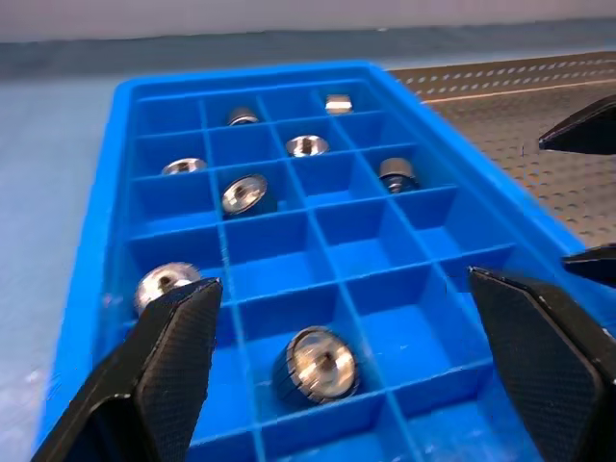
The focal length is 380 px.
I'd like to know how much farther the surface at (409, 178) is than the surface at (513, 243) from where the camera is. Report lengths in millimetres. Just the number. 59
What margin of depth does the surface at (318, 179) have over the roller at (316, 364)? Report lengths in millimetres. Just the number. 110
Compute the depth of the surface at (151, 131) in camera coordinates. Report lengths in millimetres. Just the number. 296
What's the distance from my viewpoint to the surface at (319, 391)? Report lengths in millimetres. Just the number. 159
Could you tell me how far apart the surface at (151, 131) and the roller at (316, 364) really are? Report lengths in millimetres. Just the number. 229
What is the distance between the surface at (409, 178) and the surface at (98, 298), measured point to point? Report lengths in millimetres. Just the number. 200
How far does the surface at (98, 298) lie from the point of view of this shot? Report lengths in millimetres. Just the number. 146
